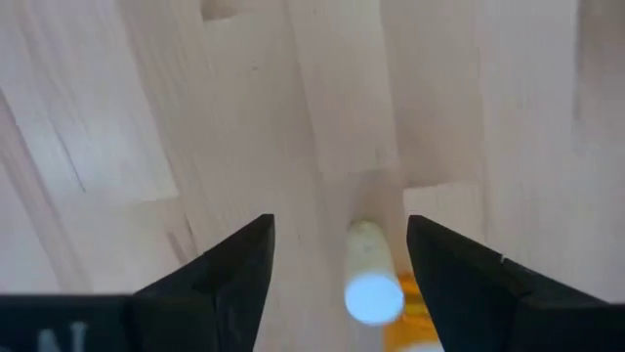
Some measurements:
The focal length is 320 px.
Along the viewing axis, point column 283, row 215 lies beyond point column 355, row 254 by 1.3 inches.
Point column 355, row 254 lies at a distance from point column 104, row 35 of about 7.5 inches.
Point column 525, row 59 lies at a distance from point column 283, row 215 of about 6.3 inches.
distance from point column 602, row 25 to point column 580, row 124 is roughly 1.9 inches
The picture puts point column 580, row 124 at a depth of 6.6 inches.
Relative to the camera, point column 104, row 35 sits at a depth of 7.1 inches.
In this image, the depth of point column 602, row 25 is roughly 6.0 inches.
